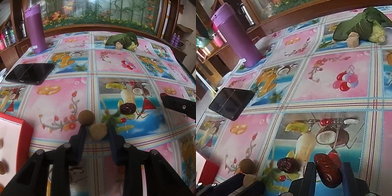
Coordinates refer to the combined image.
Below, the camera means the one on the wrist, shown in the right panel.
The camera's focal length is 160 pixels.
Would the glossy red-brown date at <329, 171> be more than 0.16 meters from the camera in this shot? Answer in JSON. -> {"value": false}
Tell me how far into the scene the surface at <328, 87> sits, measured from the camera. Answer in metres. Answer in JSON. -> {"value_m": 0.239}
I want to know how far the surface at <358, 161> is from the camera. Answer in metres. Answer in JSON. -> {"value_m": 0.140}
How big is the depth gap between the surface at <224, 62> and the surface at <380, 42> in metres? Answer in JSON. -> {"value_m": 1.421}
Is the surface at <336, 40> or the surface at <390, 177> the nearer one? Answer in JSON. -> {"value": "surface at <390, 177>"}
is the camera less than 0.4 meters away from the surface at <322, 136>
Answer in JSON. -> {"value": true}
